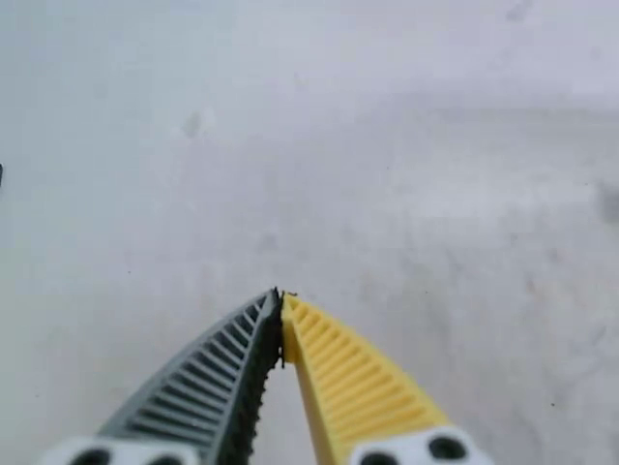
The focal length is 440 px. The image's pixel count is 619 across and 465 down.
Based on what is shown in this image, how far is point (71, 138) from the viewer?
314 mm

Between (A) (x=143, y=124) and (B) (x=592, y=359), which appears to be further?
(A) (x=143, y=124)

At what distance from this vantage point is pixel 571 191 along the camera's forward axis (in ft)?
0.71

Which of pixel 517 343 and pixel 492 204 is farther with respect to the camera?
pixel 492 204

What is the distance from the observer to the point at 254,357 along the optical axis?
10.4cm

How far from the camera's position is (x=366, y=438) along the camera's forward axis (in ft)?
0.26

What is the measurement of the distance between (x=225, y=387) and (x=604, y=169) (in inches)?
8.56

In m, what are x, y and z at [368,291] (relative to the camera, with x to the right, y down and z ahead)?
(0.027, 0.027, 0.204)

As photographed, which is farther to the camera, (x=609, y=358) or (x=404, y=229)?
(x=404, y=229)

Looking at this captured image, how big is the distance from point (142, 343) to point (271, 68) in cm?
21.0

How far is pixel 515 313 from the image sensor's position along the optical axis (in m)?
0.19

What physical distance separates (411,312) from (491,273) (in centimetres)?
4.1

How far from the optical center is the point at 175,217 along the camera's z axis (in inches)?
9.95

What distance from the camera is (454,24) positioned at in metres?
0.31

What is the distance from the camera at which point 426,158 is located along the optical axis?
0.800 feet

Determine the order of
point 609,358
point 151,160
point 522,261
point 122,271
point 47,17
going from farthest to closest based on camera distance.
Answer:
1. point 47,17
2. point 151,160
3. point 122,271
4. point 522,261
5. point 609,358

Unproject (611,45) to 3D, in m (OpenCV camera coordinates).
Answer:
(0.187, -0.117, 0.269)

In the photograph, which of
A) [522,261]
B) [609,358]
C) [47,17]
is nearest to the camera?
[609,358]

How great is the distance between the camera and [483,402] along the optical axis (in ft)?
0.55

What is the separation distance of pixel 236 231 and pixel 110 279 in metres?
0.07

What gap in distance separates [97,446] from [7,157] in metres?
0.32

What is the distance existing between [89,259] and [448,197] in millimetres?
199

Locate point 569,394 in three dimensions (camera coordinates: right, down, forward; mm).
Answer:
(97, 60, 164)
